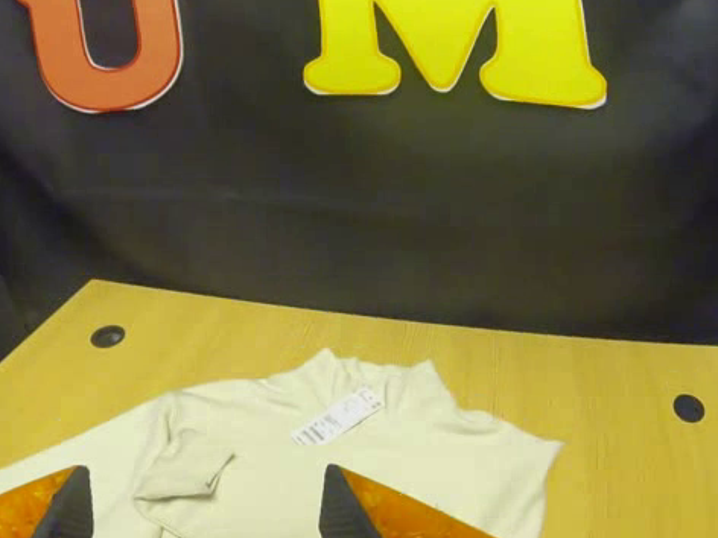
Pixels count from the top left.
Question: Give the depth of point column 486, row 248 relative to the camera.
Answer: 0.655m

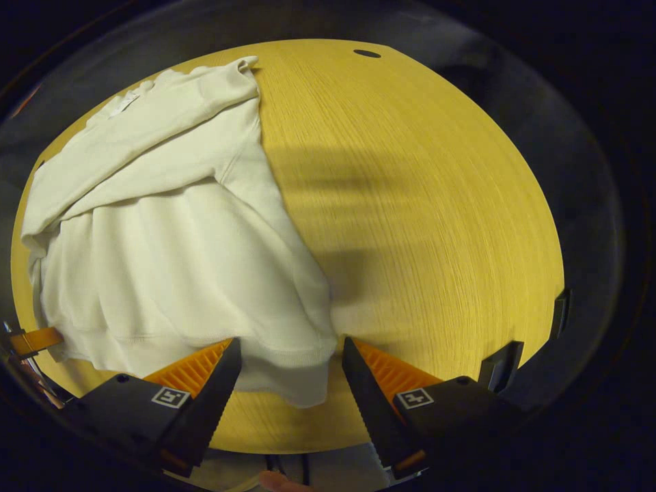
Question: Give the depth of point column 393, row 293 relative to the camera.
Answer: 0.148m

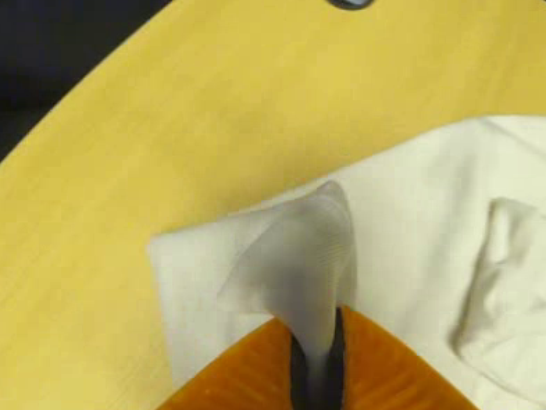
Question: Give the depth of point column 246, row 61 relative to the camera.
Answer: 0.365m

